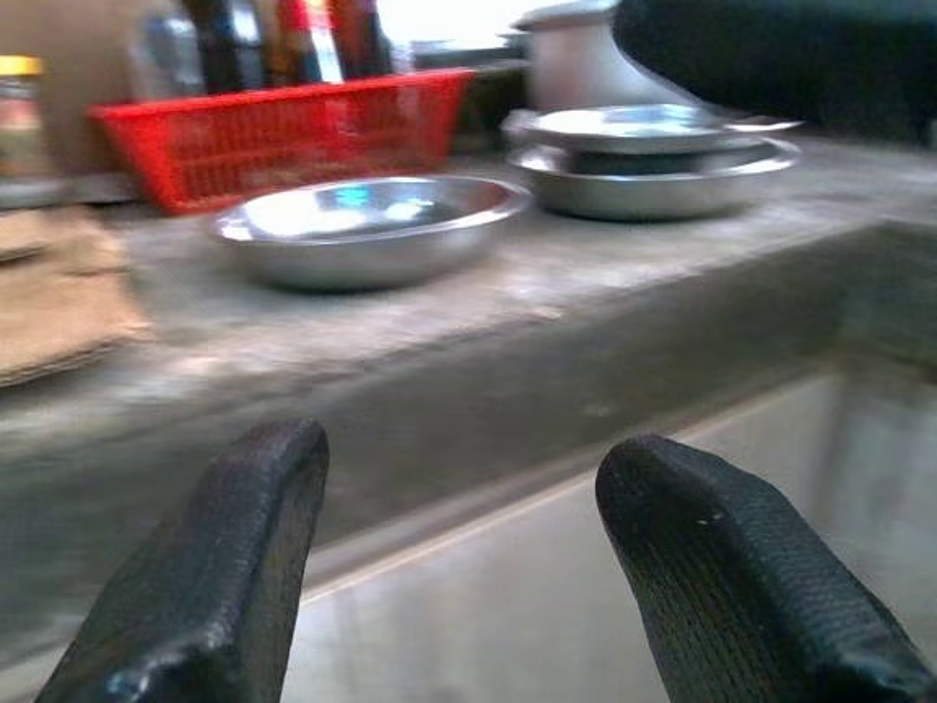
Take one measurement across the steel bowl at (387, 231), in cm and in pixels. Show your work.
True size ~ 12.6 cm
Edge pixels: (236, 246), (505, 221)
Size in the image = sqrt((505 - 236)**2 + (246 - 221)**2) = 270 px
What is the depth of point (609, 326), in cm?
29.4
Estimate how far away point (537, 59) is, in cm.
56.6
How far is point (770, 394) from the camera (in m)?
0.379
